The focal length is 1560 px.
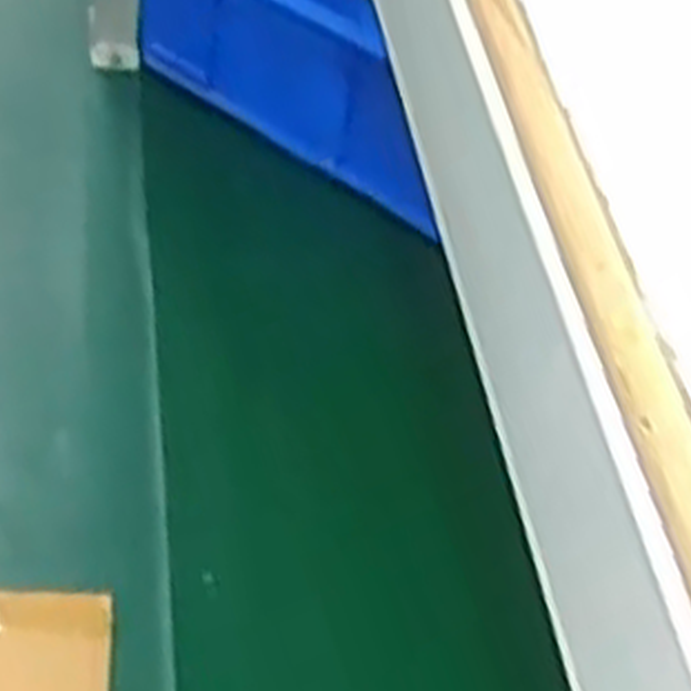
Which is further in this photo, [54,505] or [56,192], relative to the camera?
[56,192]

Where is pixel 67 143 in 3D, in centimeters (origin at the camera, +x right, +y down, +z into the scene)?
(-21.6, -15.7, 120.3)

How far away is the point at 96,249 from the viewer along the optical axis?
104.4cm

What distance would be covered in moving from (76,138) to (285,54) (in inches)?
7.07

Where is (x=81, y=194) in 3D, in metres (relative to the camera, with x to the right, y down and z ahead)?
(-0.190, -0.109, 1.116)

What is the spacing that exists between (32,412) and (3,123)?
472 millimetres

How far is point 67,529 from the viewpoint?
90.0cm

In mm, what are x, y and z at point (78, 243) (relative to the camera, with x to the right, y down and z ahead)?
(-180, -69, 1046)

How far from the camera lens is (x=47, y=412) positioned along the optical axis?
946 mm

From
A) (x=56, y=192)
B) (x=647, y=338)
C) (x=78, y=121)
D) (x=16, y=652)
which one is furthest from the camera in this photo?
(x=78, y=121)

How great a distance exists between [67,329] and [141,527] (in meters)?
0.152

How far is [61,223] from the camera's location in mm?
1074

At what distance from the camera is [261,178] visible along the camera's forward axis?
1.148m

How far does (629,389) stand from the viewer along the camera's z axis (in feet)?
0.729

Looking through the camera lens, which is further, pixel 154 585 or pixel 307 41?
pixel 307 41

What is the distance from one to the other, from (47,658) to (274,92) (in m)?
0.587

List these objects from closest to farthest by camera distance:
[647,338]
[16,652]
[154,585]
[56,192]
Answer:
[647,338]
[16,652]
[154,585]
[56,192]

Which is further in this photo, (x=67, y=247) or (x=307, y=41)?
(x=307, y=41)

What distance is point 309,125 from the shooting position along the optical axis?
1198mm

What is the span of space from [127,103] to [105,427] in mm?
353

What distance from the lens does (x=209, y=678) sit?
94.1cm

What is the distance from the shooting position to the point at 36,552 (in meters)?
0.893

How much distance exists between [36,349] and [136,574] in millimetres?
172
